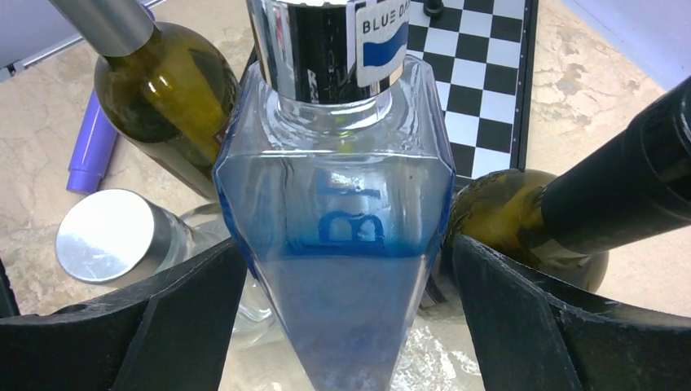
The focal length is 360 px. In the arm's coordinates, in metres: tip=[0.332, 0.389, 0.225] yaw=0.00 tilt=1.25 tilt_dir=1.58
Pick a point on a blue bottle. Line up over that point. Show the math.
Blue bottle: at (334, 167)
Spot straight below the gripper: (347, 262)
Offset right in the image ≈ -0.001 m
Offset up in the image ≈ 0.004 m
Image right, in the arm's axes = (cos(yaw), sin(yaw)) = (cos(0.00), sin(0.00)) = (1.000, 0.000)
Image up, in the arm's axes = (-sin(yaw), cos(yaw)) = (0.000, 1.000)
Move = offset right * image right + offset up * image up = -0.001 * (1.000, 0.000) + 0.004 * (0.000, 1.000) = (-0.001, 0.004) m
New position = tip + move = (0.332, 0.389) + (-0.001, 0.004) = (0.331, 0.393) m
Distance to move = sqrt((-0.001)^2 + 0.004^2) = 0.004 m
Lined up before the move (within 0.02 m)? 0.004 < 0.02, so yes
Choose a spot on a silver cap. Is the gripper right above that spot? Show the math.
Silver cap: at (329, 44)
Spot straight below the gripper: (347, 262)
Offset right in the image ≈ 0.000 m
Offset up in the image ≈ 0.015 m
Image right, in the arm's axes = (cos(yaw), sin(yaw)) = (cos(0.00), sin(0.00)) = (1.000, 0.000)
Image up, in the arm's axes = (-sin(yaw), cos(yaw)) = (0.000, 1.000)
Move = offset right * image right + offset up * image up = 0.000 * (1.000, 0.000) + 0.015 * (0.000, 1.000) = (0.000, 0.015) m
New position = tip + move = (0.332, 0.389) + (0.000, 0.015) = (0.332, 0.404) m
Distance to move = sqrt(0.000^2 + 0.015^2) = 0.015 m
Lined up (within 0.02 m)? 0.015 < 0.02, so yes
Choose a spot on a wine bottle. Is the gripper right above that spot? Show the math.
Wine bottle: at (164, 77)
Spot straight below the gripper: (347, 262)
Offset right in the image ≈ -0.091 m
Offset up in the image ≈ 0.090 m
Image right, in the arm's axes = (cos(yaw), sin(yaw)) = (cos(0.00), sin(0.00)) = (1.000, 0.000)
Image up, in the arm's axes = (-sin(yaw), cos(yaw)) = (0.000, 1.000)
Move = offset right * image right + offset up * image up = -0.091 * (1.000, 0.000) + 0.090 * (0.000, 1.000) = (-0.091, 0.090) m
New position = tip + move = (0.332, 0.389) + (-0.091, 0.090) = (0.241, 0.479) m
Distance to move = sqrt((-0.091)^2 + 0.090^2) = 0.128 m
Lined up (within 0.02 m)? 0.128 >= 0.02, so no
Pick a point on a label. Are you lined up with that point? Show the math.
Label: at (375, 40)
Spot straight below the gripper: (347, 262)
Offset right in the image ≈ 0.008 m
Offset up in the image ≈ 0.017 m
Image right, in the arm's axes = (cos(yaw), sin(yaw)) = (cos(0.00), sin(0.00)) = (1.000, 0.000)
Image up, in the arm's axes = (-sin(yaw), cos(yaw)) = (0.000, 1.000)
Move = offset right * image right + offset up * image up = 0.008 * (1.000, 0.000) + 0.017 * (0.000, 1.000) = (0.008, 0.017) m
New position = tip + move = (0.332, 0.389) + (0.008, 0.017) = (0.340, 0.406) m
Distance to move = sqrt(0.008^2 + 0.017^2) = 0.019 m
Lined up (within 0.02 m)? 0.019 < 0.02, so yes
